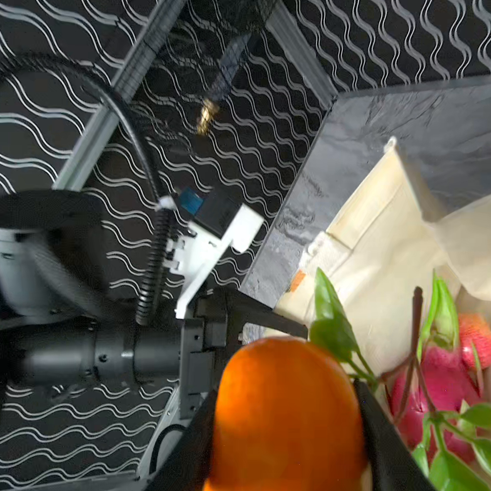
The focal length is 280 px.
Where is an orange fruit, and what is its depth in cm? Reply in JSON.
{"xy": [288, 440], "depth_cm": 6.9}
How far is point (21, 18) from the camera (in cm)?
37.7
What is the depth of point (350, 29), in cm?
57.6
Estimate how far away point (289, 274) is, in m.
0.603
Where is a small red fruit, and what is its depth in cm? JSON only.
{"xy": [474, 336], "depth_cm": 26.1}
